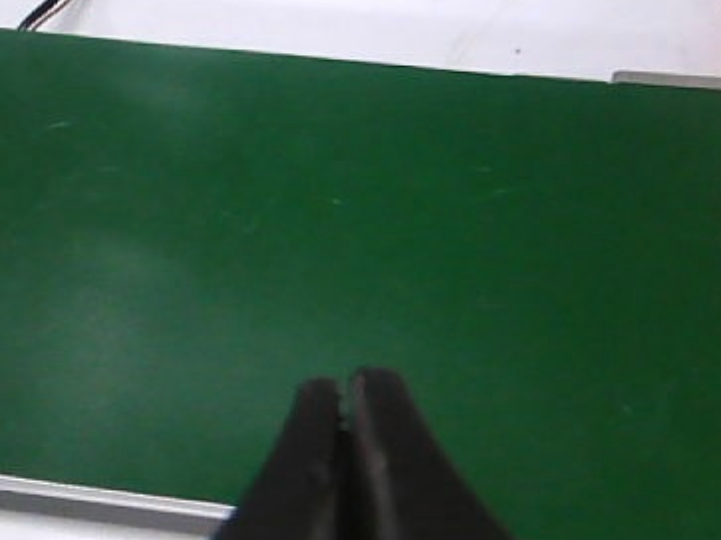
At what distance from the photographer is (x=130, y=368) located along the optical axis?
289 mm

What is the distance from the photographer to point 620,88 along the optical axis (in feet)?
1.040

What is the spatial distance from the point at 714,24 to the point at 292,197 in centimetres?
21.2

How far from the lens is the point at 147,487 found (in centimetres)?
27.6

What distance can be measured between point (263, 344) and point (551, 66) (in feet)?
0.618

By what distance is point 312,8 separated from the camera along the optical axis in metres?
0.418

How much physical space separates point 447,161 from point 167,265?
94mm

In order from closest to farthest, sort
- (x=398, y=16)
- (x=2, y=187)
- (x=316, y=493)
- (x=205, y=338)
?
(x=316, y=493)
(x=205, y=338)
(x=2, y=187)
(x=398, y=16)

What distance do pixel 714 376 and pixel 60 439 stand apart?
7.29 inches

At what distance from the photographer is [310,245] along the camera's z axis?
301mm

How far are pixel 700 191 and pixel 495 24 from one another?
0.142 metres

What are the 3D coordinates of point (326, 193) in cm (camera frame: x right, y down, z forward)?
(-1.1, -2.4, 30.7)

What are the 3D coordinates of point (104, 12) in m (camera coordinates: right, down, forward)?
(-0.112, -0.113, 0.420)

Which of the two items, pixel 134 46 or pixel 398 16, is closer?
pixel 134 46

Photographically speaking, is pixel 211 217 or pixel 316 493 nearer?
pixel 316 493

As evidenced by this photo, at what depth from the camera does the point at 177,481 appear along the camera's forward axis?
276 millimetres

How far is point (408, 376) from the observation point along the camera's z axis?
0.937 feet

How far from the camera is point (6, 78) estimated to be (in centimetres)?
32.7

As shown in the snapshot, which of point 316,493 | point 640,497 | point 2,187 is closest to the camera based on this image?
point 316,493

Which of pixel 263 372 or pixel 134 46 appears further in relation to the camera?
pixel 134 46

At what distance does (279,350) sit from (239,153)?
2.66 inches

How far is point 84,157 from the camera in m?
0.315

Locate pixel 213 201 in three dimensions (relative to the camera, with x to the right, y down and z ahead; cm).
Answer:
(-4.7, -2.2, 30.8)
